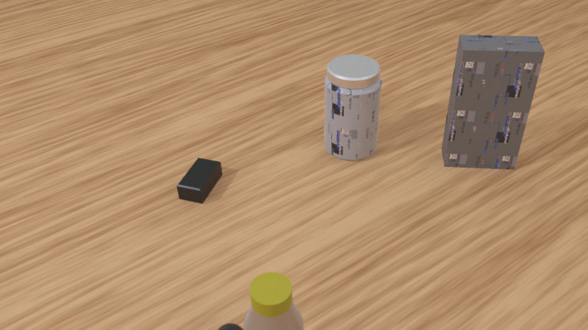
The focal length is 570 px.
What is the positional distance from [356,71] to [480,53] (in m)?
0.14

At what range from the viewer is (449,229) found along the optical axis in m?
0.63

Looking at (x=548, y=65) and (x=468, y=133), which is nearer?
(x=468, y=133)

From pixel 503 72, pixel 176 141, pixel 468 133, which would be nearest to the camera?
pixel 503 72

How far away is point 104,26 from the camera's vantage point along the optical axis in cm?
109.3

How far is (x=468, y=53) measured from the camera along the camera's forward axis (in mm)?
623

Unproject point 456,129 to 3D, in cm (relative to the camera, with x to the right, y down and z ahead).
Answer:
(19.4, -4.2, 68.4)

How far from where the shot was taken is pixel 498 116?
667mm

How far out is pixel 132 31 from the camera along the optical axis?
107.3cm

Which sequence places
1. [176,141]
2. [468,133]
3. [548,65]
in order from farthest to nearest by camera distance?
[548,65], [176,141], [468,133]

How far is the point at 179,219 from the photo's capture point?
65.7 centimetres

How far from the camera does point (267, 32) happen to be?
1.05 metres

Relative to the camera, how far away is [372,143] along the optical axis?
724 millimetres

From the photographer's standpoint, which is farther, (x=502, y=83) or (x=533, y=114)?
(x=533, y=114)

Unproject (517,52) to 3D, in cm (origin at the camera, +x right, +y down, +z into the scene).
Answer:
(24.0, -12.2, 61.6)

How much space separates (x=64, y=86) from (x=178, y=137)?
0.26 metres

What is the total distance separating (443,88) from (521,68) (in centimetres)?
24.8

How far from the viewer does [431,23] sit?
1062mm

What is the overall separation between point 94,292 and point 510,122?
0.50 m

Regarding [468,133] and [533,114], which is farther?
[533,114]

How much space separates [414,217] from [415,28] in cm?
51.1

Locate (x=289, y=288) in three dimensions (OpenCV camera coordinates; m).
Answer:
(-0.003, 0.087, 0.402)

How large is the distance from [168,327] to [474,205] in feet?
1.19
